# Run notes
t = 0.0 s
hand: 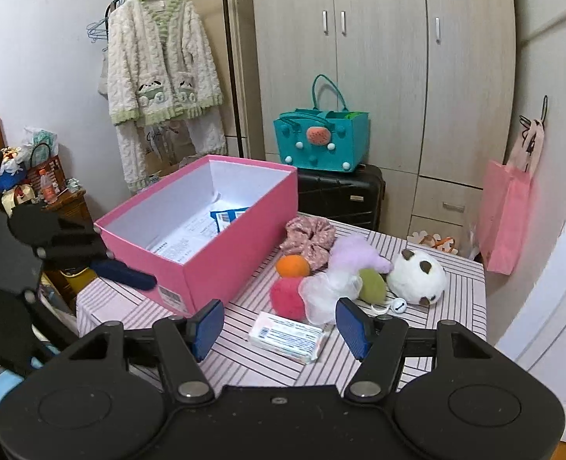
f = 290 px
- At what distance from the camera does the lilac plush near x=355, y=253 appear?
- 40.3 cm
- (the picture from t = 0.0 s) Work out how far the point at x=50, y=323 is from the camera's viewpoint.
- 12.4 cm
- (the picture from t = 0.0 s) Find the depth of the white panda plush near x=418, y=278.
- 33.7 cm
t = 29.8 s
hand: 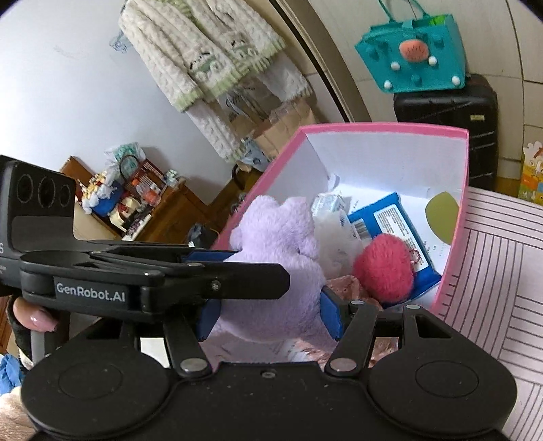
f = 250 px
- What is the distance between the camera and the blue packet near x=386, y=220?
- 26.1 cm
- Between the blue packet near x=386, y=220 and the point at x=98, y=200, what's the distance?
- 129.7 cm
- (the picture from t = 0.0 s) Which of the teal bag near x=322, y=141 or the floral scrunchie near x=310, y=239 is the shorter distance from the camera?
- the floral scrunchie
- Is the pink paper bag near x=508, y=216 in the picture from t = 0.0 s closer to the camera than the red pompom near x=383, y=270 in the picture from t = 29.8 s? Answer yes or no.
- no
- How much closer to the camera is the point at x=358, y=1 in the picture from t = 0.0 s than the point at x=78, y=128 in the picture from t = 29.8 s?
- 24.0 cm
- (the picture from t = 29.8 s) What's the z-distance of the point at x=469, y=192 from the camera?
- 22.9 cm
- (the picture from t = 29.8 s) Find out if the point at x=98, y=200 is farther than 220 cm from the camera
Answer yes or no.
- no
